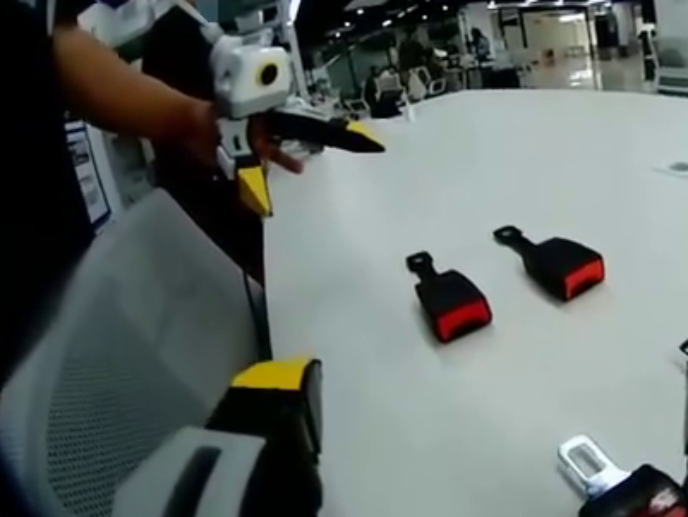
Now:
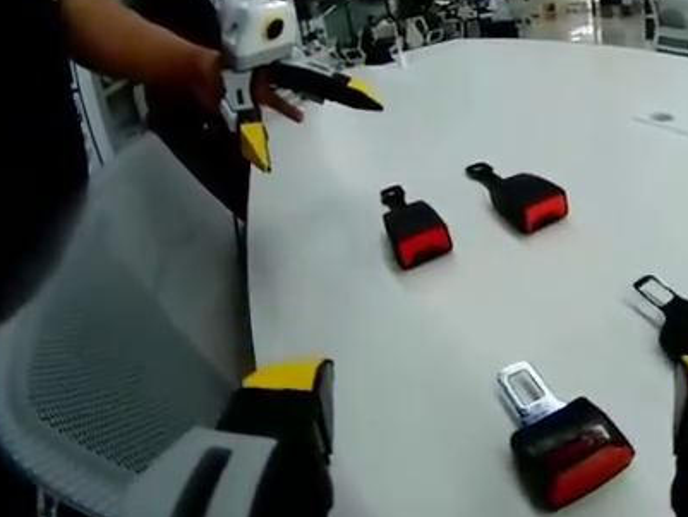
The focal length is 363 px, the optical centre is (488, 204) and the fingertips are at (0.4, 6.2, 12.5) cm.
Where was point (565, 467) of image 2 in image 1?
out of view
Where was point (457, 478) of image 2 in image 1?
out of view
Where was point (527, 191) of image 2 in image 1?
[563, 257]
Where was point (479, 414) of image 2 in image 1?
[539, 490]
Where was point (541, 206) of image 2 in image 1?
[579, 273]
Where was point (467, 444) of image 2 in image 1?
out of view
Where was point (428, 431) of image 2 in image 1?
[488, 510]
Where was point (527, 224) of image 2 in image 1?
[566, 291]
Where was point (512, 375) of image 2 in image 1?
[571, 450]
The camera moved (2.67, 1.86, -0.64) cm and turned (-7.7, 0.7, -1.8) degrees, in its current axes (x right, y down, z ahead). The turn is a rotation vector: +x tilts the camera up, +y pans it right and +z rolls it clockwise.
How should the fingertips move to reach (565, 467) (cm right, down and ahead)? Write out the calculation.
In image 1: out of view, so can't triangulate
Estimated depth ≈ 12.4 cm
Right of the camera ≈ 3.3 cm
Down from the camera ≈ 11.3 cm
From the fingertips = (right, down, depth) − fingertips = (3.3, 11.3, 12.4) − (0.4, 6.2, 12.5) = (2.9, 5.1, -0.1) cm
Between the fingers? no
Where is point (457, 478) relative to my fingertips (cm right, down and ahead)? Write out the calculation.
In image 1: out of view, so can't triangulate
Estimated depth ≈ 14.9 cm
Right of the camera ≈ -1.6 cm
Down from the camera ≈ 14.2 cm
From the fingertips = (right, down, depth) − fingertips = (-1.6, 14.2, 14.9) − (0.4, 6.2, 12.5) = (-2.0, 8.0, 2.4) cm
Between the fingers? no
